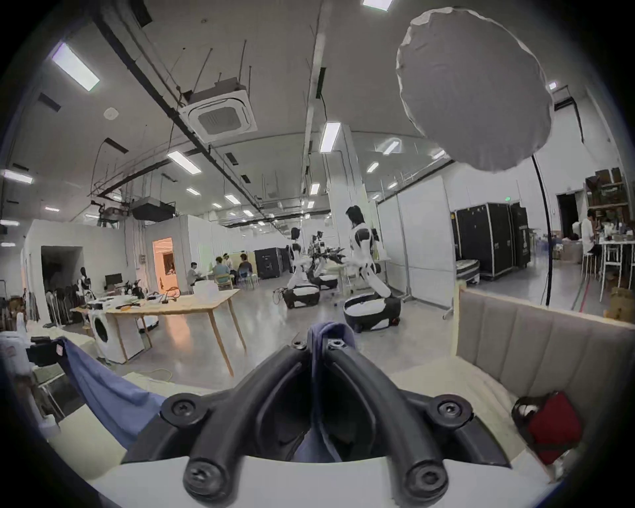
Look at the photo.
Relative to the camera, the spot at pixel (392, 158) sits at a depth of 6.96 m.
The distance from the spot at pixel (179, 170) to the spot at pixel (161, 326) is 5.99 m.
The Euclidean distance from the spot at pixel (442, 248) to the spot at pixel (392, 158) measures 6.52 m.
